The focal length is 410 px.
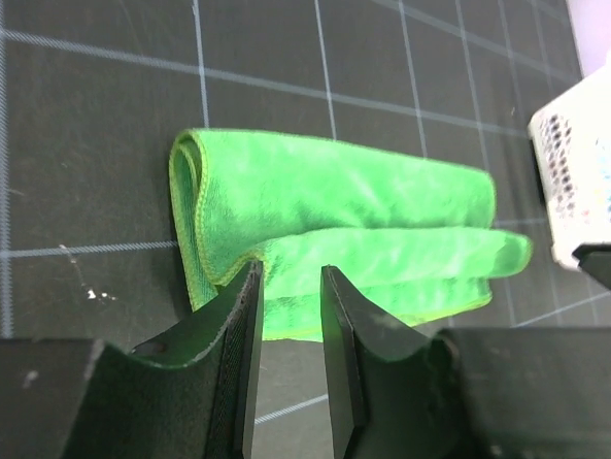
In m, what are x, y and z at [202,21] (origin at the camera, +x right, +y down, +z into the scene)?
(-0.067, -0.135, 0.258)

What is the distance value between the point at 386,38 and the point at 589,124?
0.825 ft

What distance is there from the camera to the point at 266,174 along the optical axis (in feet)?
0.78

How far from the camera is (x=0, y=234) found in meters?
0.18

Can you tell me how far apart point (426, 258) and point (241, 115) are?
16.2 centimetres

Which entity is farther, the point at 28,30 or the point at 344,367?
the point at 28,30

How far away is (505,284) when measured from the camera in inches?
16.58

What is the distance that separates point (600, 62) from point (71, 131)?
0.83 metres

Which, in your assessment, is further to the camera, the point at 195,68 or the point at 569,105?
the point at 569,105

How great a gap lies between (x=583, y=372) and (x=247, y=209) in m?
0.21

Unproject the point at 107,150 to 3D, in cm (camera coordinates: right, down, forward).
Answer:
(-10.5, -4.2, 21.2)

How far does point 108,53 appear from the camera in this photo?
0.22m

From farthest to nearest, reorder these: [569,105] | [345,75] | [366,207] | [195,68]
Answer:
[569,105] → [345,75] → [366,207] → [195,68]

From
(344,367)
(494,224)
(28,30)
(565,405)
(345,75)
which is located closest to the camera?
(565,405)

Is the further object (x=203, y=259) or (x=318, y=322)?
(x=318, y=322)

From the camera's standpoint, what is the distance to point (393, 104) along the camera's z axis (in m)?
0.36

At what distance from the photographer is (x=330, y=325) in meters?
0.10

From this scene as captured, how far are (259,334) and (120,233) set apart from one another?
11.9cm

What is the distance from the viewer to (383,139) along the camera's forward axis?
0.34 metres

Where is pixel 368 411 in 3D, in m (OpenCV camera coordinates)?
(0.009, 0.027, 0.060)

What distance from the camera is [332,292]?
11.3 centimetres

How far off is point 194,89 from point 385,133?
0.17m

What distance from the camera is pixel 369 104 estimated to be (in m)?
0.34
